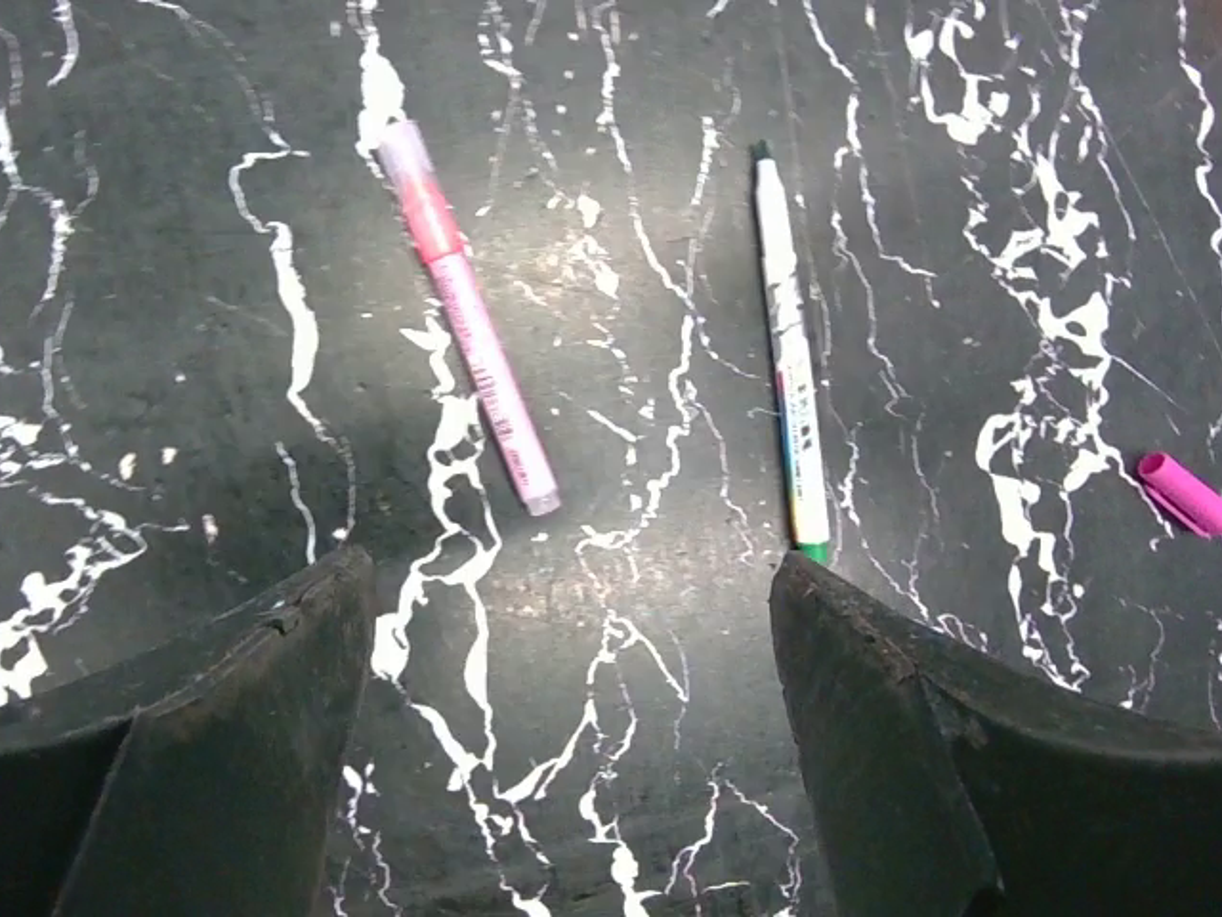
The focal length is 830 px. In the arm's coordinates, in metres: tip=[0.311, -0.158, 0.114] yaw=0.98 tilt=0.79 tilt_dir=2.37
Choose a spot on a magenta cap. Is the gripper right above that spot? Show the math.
Magenta cap: pixel (1173, 488)
Spot straight below the gripper: (516, 492)
Gap right in the picture ≈ 0.235 m
Gap up in the picture ≈ -0.005 m
Picture right, in the arm's axes = (cos(yaw), sin(yaw)) = (cos(0.98), sin(0.98)) = (0.557, 0.830)
Picture up, in the arm's axes = (-sin(yaw), cos(yaw)) = (-0.830, 0.557)
Move = gap right · picture right + gap up · picture up = 0.235 · (0.557, 0.830) + (-0.005) · (-0.830, 0.557) = (0.135, 0.192) m
Goal = tip + move = (0.311, -0.158) + (0.135, 0.192) = (0.446, 0.034) m
Distance to move = √(0.135² + 0.192²) = 0.235 m
Lined up (within 0.02 m)? 0.235 ≥ 0.02, so no
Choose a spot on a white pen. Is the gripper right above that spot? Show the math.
White pen: pixel (785, 319)
Spot straight below the gripper: (516, 492)
Gap right in the picture ≈ 0.085 m
Gap up in the picture ≈ 0.052 m
Picture right, in the arm's axes = (cos(yaw), sin(yaw)) = (cos(0.98), sin(0.98)) = (0.557, 0.830)
Picture up, in the arm's axes = (-sin(yaw), cos(yaw)) = (-0.830, 0.557)
Move = gap right · picture right + gap up · picture up = 0.085 · (0.557, 0.830) + 0.052 · (-0.830, 0.557) = (0.004, 0.100) m
Goal = tip + move = (0.311, -0.158) + (0.004, 0.100) = (0.315, -0.058) m
Distance to move = √(0.004² + 0.100²) = 0.100 m
Lined up (within 0.02 m)? 0.100 ≥ 0.02, so no
